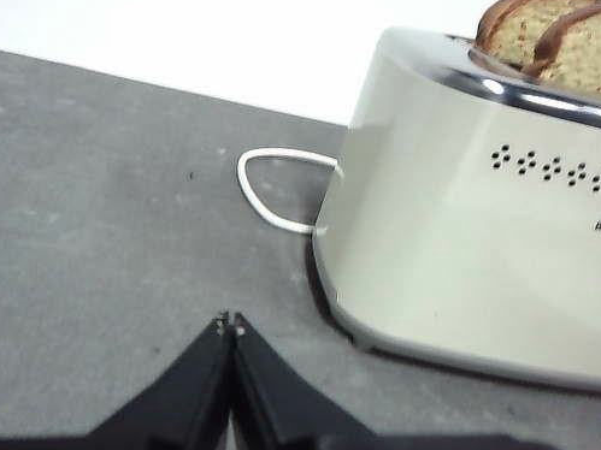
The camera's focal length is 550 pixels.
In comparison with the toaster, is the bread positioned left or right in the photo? Right
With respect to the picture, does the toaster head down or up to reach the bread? Up
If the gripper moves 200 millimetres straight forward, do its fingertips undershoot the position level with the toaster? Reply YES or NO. NO
